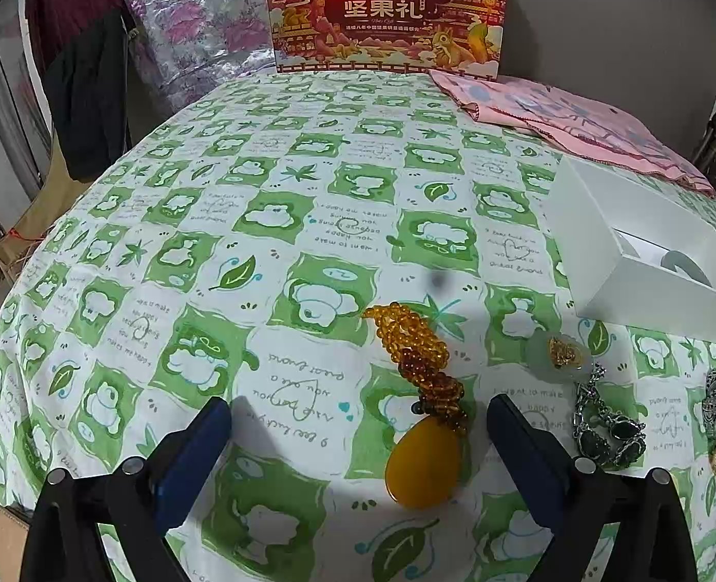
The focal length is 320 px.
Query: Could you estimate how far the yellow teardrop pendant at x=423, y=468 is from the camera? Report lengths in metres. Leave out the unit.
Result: 0.085
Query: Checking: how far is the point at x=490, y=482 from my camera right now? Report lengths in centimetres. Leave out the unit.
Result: 9.0
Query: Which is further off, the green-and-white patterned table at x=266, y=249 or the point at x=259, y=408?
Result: green-and-white patterned table at x=266, y=249
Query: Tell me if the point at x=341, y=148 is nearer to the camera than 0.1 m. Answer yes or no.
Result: no
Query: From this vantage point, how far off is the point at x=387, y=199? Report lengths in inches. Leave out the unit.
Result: 7.4
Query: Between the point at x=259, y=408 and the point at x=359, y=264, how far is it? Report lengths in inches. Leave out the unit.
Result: 3.2
